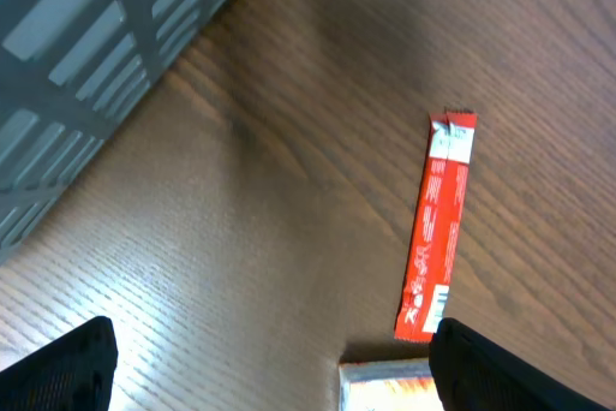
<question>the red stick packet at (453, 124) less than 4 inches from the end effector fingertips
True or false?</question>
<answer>False.</answer>
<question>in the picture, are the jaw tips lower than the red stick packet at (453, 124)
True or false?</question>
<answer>True.</answer>
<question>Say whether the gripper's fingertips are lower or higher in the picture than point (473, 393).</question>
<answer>Higher.</answer>
